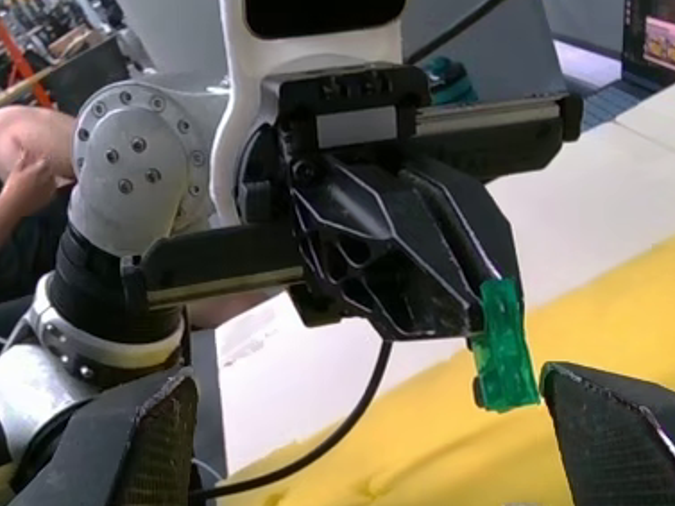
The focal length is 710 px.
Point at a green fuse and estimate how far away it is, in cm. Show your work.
Position in the image: (505, 385)
Opposite edges: (484, 283), (510, 409)
Size in pixels = √((510 - 484)² + (409 - 283)²) = 129 px
True size ≈ 1.9 cm
Depth = focal length · true size / size in pixels = 710 · 1.9 / 129 = 10.5 cm
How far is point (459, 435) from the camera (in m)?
0.383
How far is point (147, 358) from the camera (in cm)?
32.2
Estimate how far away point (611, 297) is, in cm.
41.8
